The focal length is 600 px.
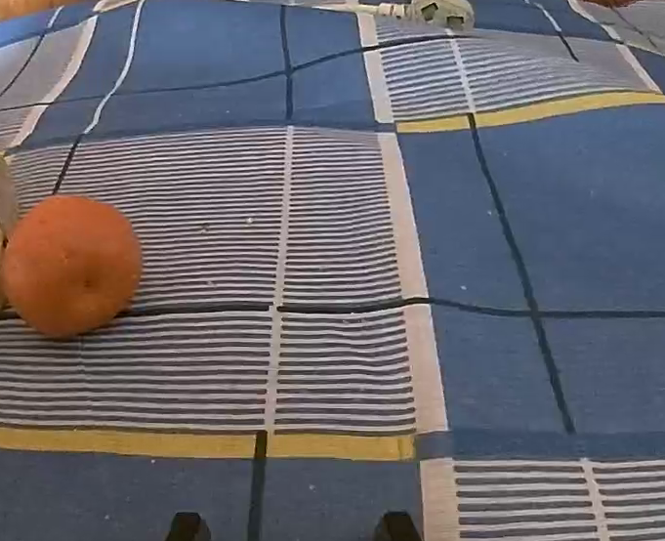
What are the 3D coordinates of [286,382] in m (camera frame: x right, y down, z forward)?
(-0.012, 0.028, 0.150)

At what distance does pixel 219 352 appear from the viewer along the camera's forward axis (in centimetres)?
15.8

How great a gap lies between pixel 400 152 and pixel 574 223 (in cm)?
7.2

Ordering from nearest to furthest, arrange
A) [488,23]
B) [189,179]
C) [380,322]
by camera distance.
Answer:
[380,322]
[189,179]
[488,23]

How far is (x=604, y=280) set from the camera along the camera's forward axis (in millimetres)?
181

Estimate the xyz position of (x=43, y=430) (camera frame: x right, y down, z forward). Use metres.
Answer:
(-0.075, 0.039, 0.138)

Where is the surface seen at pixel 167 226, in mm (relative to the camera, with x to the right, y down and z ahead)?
(-57, -16, 203)

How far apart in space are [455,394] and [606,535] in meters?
0.052

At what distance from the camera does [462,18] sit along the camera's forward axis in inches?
12.38

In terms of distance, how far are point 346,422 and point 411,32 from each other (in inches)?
7.72

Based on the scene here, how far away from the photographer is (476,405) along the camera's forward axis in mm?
144

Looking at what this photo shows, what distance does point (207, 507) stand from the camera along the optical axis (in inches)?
4.84

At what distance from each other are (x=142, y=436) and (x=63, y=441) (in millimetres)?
21

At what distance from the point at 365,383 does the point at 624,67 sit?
0.279 meters

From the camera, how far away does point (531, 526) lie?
118 millimetres

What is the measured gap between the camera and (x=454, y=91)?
0.826 ft

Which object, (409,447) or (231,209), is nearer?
(409,447)

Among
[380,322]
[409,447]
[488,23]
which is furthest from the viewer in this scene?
[488,23]

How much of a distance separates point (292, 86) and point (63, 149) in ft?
0.353

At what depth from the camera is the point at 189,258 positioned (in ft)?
0.620

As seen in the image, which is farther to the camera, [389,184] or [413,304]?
[389,184]

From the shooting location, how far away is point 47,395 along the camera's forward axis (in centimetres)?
14.6

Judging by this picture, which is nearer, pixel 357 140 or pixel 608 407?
pixel 608 407
